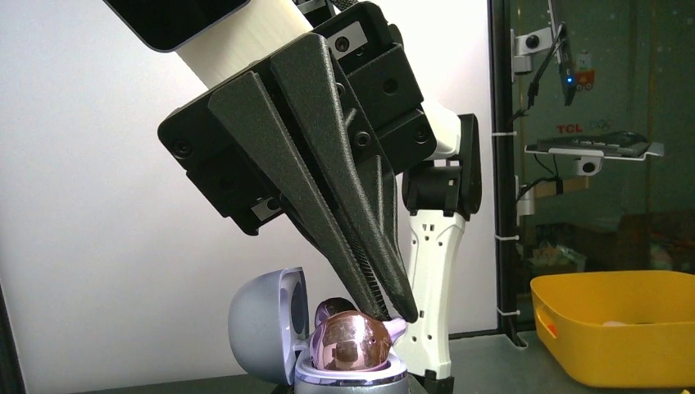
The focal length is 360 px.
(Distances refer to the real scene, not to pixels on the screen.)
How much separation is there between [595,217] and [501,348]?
2508 mm

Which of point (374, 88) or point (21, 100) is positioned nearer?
point (374, 88)

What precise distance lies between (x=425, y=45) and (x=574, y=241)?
2.637 meters

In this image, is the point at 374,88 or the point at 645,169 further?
the point at 645,169

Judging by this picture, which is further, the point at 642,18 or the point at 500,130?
the point at 642,18

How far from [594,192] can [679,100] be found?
0.820 m

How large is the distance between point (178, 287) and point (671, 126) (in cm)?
325.4

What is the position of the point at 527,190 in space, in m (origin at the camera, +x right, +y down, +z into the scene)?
(0.349, -0.020, 0.701)

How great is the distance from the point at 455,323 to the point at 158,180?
0.668 meters

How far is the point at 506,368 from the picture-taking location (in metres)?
0.638

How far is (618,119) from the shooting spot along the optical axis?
2.486 m

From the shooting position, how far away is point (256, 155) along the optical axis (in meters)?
0.107

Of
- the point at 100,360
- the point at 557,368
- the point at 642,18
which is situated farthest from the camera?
the point at 642,18

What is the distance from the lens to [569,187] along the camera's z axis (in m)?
0.753

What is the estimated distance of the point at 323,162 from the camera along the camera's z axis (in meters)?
0.105

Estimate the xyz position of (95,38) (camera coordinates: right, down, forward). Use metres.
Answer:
(-0.463, -0.292, 0.640)

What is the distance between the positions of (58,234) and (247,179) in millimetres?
746

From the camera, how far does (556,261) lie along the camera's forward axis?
2.725m

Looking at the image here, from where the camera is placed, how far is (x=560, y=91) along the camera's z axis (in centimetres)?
244.6

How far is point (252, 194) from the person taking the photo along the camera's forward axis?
0.510 feet

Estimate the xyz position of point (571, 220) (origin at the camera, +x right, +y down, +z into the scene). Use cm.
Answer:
(166.7, 15.4, 266.8)

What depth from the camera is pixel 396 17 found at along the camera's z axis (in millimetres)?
664

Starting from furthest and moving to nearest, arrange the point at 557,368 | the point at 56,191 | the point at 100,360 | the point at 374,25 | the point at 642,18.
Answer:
the point at 642,18
the point at 100,360
the point at 56,191
the point at 557,368
the point at 374,25
